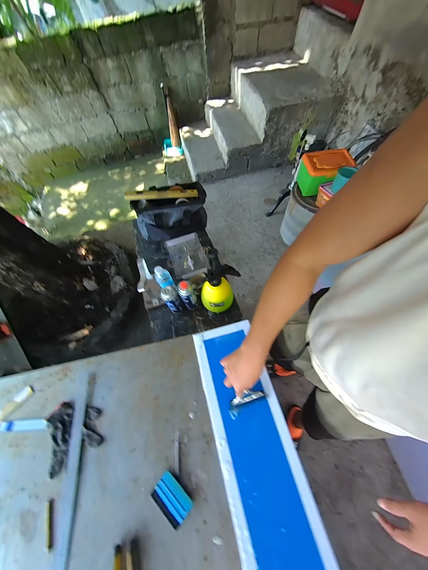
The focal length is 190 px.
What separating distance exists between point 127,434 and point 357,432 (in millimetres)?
629

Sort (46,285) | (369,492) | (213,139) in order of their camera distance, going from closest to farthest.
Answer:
(369,492)
(46,285)
(213,139)

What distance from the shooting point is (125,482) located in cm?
50.9

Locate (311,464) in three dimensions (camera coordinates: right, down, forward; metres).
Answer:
(0.529, 0.971, 1.032)

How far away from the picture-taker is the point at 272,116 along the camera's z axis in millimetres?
1695

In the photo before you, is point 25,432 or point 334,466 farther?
point 334,466

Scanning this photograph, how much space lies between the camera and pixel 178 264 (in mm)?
901

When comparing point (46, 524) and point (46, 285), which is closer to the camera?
point (46, 524)

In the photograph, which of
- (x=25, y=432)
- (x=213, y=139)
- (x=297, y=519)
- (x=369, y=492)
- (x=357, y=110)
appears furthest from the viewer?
(x=213, y=139)

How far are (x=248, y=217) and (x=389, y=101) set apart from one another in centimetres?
119.7

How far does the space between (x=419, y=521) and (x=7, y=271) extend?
1.741 m

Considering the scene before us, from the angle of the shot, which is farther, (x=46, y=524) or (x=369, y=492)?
(x=369, y=492)

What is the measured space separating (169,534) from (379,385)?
591mm

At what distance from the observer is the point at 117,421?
0.565 meters

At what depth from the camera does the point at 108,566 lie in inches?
17.13

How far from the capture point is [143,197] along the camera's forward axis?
39.64 inches

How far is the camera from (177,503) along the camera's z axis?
18.68 inches

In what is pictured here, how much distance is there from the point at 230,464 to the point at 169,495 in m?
0.166

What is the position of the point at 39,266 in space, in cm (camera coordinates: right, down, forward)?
(-106.9, -11.2, 116.4)

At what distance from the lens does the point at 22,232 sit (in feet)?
3.640

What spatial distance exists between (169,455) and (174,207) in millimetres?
983

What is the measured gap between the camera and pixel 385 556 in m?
0.869

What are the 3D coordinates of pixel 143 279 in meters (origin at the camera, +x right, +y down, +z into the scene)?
(-0.307, -0.022, 0.831)
